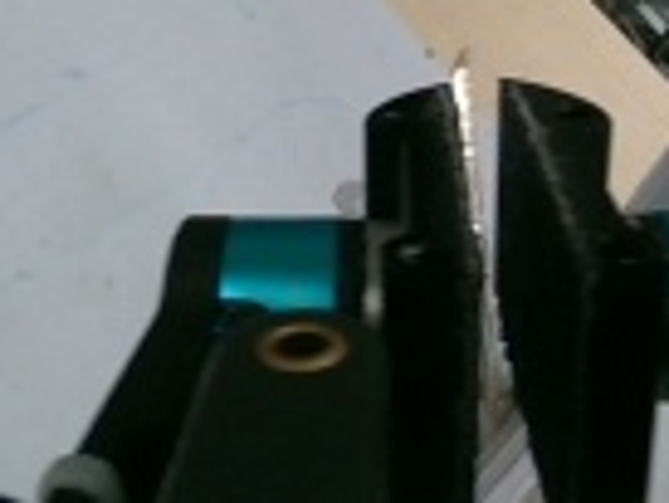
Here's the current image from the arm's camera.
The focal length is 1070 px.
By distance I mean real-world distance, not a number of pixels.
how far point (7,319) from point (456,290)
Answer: Estimated: 298mm.
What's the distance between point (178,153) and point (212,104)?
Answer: Close to 24mm.
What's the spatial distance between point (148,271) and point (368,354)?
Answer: 303mm
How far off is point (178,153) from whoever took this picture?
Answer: The depth is 381mm.
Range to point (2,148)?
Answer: The camera is 379mm from point (2,148).
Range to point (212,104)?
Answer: Depth: 390mm.
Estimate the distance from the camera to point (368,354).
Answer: Maybe 69mm.
